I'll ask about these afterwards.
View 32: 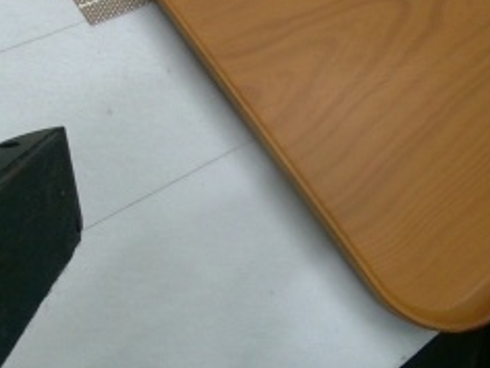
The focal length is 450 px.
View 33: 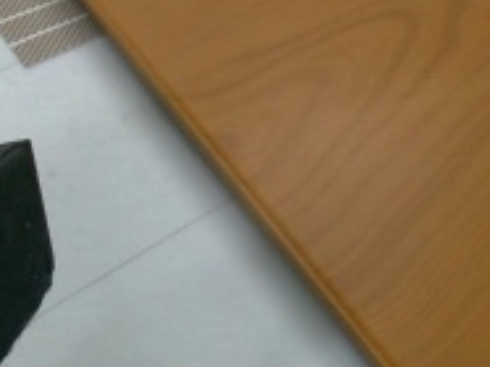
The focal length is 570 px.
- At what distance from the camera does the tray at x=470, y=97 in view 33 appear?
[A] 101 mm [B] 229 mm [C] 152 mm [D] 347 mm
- [B]
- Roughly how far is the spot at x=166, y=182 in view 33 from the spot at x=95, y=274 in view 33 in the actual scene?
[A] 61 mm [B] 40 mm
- [B]
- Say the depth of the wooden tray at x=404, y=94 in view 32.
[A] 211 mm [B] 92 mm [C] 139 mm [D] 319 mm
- [A]
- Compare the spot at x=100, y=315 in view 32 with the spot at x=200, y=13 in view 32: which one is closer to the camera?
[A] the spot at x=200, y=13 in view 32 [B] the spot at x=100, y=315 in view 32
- [B]
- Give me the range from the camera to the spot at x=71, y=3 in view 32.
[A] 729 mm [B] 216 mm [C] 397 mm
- [B]
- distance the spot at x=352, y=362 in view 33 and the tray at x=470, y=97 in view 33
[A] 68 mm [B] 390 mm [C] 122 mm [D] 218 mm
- [C]
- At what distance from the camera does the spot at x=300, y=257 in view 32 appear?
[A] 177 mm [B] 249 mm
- [A]
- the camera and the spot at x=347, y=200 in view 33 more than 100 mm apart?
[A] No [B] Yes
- [B]
